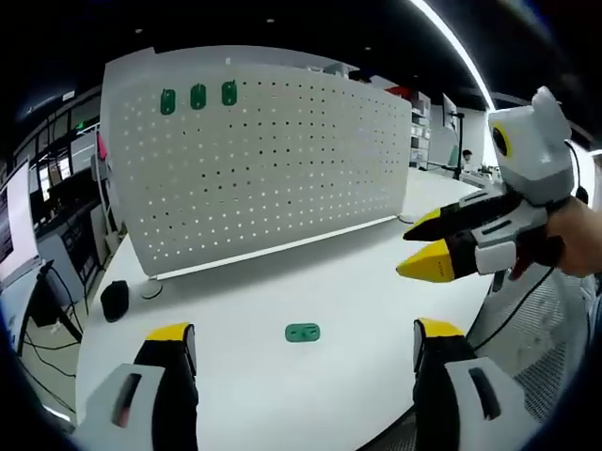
> What distance is the spot at 434,271 from the camera at? Answer in a sentence.
Judging by eye, the spot at 434,271 is 4.7 inches from the camera.
> From where this photo was taken, how far away is the spot at 247,87? Answer in a sentence.
Judging by eye, the spot at 247,87 is 10.2 inches from the camera.
> How far back from the lens is the spot at 174,188? Answer in a sentence.
The image puts the spot at 174,188 at a depth of 10.8 inches.
> which one closer to camera, the spot at 257,290 or the spot at 466,178? Answer in a sentence.
Between the spot at 466,178 and the spot at 257,290, the nearer to the camera turns out to be the spot at 257,290.
